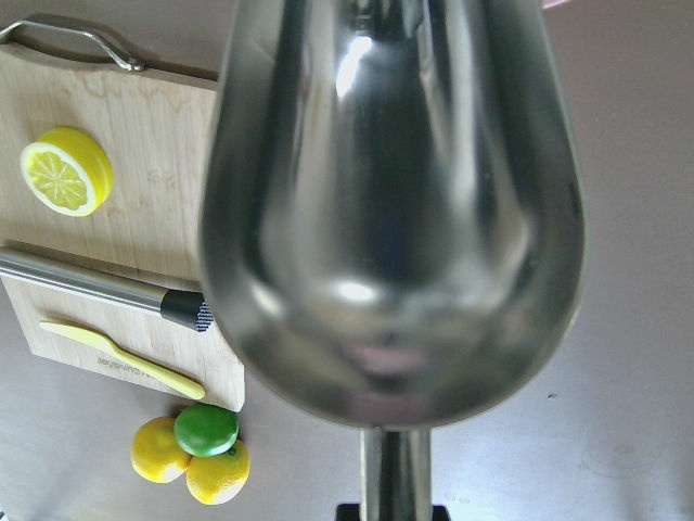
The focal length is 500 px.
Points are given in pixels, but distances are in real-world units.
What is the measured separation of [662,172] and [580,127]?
0.055 meters

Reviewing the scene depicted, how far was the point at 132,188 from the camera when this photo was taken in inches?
14.44

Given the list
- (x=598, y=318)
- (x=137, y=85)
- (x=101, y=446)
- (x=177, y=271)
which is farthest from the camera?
(x=101, y=446)

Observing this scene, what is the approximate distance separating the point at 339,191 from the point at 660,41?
0.735 ft

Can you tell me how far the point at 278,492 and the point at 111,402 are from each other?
0.226 m

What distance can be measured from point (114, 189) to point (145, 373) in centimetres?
21.0

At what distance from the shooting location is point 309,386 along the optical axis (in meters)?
0.111

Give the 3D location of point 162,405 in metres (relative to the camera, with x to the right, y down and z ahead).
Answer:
(-0.207, 0.163, 0.558)

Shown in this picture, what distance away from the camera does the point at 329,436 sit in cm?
51.9

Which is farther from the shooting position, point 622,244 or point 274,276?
point 622,244

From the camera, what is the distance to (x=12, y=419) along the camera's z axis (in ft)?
2.205

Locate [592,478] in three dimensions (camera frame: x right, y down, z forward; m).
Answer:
(0.224, 0.201, 0.459)

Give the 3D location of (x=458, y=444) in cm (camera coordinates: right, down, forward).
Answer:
(10.4, 17.6, 47.6)

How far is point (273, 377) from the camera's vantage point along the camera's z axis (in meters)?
0.117

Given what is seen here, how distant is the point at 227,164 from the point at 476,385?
0.310 feet

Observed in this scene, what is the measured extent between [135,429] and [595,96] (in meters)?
0.592

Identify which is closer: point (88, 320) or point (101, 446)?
point (88, 320)

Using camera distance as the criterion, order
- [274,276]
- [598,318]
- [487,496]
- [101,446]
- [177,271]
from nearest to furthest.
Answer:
1. [274,276]
2. [598,318]
3. [177,271]
4. [487,496]
5. [101,446]

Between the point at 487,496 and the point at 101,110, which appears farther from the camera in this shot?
the point at 487,496

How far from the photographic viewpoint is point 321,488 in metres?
0.583

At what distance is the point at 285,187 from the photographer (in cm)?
12.5

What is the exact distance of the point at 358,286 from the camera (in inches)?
4.44

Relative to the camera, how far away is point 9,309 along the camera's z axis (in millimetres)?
522
